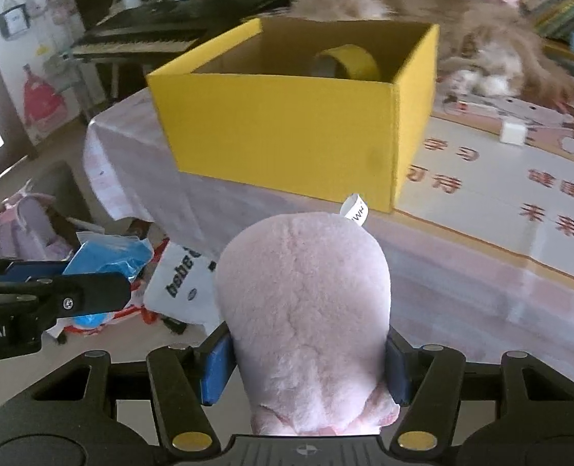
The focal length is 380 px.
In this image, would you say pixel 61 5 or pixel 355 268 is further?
pixel 61 5

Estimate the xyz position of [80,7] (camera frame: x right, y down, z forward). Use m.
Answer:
(-1.451, -1.561, 2.044)

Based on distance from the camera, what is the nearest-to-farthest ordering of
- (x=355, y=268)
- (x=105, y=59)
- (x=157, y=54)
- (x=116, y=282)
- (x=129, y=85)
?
1. (x=355, y=268)
2. (x=116, y=282)
3. (x=157, y=54)
4. (x=105, y=59)
5. (x=129, y=85)

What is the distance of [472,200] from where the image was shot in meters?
0.32

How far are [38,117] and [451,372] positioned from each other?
293.7 cm

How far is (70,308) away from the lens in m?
0.14

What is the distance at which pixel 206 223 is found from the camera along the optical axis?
505mm

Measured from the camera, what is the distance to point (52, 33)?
201.1 cm

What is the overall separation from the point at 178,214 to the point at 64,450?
0.52 metres

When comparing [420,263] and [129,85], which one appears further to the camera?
[129,85]

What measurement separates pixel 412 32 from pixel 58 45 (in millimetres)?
2675

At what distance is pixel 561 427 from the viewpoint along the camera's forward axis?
0.162 feet

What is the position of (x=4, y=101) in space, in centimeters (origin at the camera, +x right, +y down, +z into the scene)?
(-196.1, -90.8, 200.4)

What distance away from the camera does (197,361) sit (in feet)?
0.33

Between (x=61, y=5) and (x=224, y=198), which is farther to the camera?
(x=61, y=5)

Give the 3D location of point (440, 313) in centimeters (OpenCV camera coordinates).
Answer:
(13.2, 6.9, 30.7)

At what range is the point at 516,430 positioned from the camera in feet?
0.17

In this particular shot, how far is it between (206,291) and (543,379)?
1.05 metres

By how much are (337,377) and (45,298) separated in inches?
4.25

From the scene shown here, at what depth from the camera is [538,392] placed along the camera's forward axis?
6.7cm

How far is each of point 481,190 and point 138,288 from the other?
3.564ft

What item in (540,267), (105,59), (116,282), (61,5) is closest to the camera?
(116,282)

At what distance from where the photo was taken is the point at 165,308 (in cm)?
105.9
